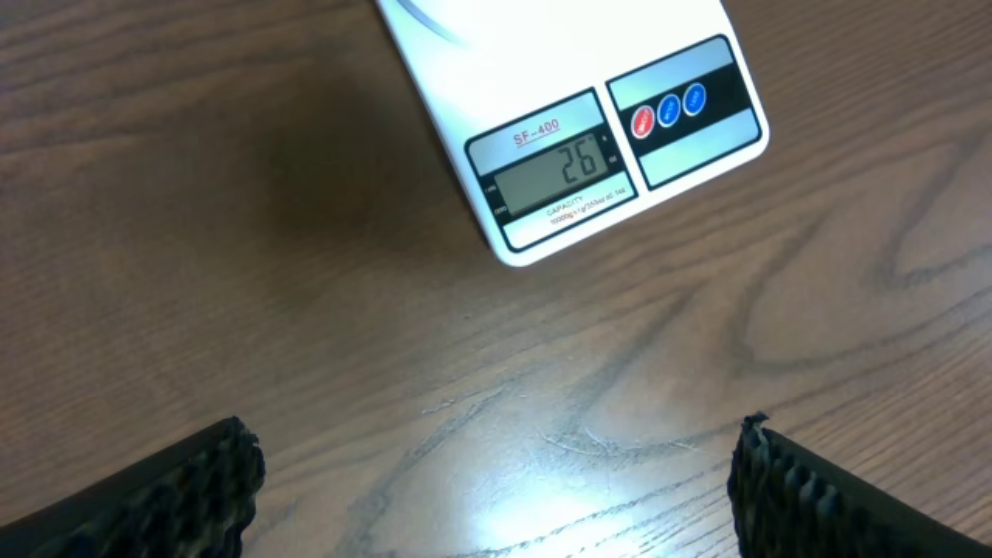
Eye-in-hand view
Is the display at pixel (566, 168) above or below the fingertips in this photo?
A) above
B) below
A

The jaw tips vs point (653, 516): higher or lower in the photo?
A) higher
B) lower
A

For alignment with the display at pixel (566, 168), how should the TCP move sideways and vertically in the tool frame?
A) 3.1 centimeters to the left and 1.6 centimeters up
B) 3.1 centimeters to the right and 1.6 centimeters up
B

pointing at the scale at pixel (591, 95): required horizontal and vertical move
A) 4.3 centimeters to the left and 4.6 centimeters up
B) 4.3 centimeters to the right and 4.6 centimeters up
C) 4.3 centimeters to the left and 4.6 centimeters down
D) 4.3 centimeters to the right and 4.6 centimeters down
B

